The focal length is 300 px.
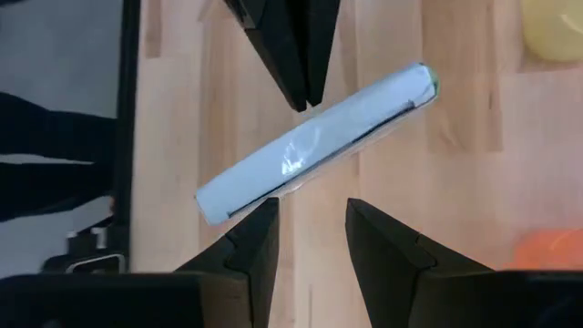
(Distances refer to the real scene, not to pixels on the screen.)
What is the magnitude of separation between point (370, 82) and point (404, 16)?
0.164 ft

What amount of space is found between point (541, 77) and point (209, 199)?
0.204 m

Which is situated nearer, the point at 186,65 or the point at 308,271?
the point at 308,271

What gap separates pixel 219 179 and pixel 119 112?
21.3 cm

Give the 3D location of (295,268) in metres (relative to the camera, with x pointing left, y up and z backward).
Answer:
(-0.003, -0.071, -0.202)

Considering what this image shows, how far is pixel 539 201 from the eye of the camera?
0.170 m

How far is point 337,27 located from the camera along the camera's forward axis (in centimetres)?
21.1

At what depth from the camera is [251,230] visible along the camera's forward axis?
77 millimetres

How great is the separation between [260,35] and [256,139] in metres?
0.127

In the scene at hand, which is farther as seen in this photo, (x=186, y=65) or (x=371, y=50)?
(x=186, y=65)

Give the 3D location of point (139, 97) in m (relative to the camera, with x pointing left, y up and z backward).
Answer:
(0.130, 0.057, -0.253)

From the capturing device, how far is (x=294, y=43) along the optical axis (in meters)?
0.097

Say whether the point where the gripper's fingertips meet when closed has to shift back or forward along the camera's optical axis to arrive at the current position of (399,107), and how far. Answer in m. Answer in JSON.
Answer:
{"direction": "back", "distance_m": 0.024}

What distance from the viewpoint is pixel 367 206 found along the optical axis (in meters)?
0.099

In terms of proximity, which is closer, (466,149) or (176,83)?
(466,149)

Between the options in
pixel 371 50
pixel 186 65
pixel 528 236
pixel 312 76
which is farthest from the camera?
pixel 186 65

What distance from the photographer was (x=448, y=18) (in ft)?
0.630

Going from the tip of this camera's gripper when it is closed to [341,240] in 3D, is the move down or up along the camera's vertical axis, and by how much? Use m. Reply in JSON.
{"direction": "down", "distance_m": 0.032}

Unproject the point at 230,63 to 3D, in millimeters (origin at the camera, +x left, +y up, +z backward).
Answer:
(48, 79, -231)

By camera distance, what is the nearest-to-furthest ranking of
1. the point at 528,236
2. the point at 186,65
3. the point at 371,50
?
the point at 528,236 → the point at 371,50 → the point at 186,65

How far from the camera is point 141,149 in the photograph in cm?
24.5

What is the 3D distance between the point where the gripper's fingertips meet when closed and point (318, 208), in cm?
9.4

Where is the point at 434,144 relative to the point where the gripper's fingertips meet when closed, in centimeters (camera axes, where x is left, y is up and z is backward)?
(-8.0, 3.1, -7.8)

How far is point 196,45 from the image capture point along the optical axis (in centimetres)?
24.2

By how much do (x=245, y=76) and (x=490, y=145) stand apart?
0.567ft

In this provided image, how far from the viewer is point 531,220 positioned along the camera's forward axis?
171 mm

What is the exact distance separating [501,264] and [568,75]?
4.64 inches
